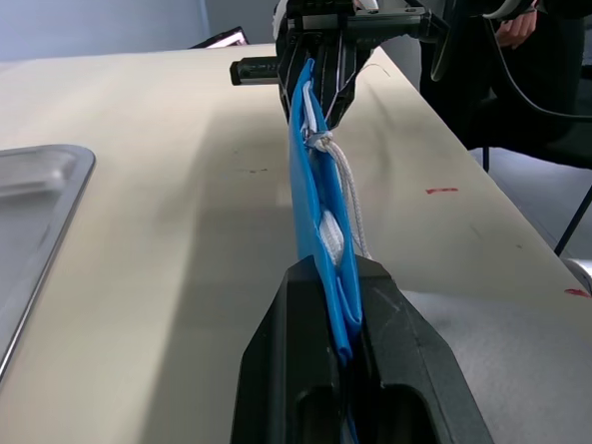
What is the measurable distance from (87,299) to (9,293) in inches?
1.86

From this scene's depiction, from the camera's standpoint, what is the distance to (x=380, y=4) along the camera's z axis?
8.97 inches

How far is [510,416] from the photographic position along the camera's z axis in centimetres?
13.4

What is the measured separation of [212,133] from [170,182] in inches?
3.40

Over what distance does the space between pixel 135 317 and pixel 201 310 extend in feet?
0.103

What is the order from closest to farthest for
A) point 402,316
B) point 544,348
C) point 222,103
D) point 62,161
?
point 402,316, point 544,348, point 62,161, point 222,103

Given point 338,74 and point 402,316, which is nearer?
point 402,316

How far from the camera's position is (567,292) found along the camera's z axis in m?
0.176

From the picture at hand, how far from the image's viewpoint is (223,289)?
19.2 cm

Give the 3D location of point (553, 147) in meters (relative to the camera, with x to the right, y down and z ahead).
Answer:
(0.685, -0.199, 1.040)

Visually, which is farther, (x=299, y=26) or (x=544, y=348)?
(x=299, y=26)

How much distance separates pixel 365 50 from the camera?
22.2 cm

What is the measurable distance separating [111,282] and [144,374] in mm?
65

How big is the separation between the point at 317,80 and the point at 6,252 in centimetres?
21.0

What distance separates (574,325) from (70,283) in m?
0.240

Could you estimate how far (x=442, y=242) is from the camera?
0.212 meters

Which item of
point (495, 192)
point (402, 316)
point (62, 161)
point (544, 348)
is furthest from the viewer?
point (62, 161)

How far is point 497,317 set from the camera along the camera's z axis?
0.168 meters

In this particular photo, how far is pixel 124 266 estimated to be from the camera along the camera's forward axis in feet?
0.698

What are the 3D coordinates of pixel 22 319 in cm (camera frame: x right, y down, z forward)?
(-12.5, 4.5, 17.5)

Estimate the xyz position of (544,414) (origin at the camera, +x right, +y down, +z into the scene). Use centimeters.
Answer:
(8.6, 6.6, 13.3)

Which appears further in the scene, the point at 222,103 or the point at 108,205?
the point at 222,103

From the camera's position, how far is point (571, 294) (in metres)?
0.175
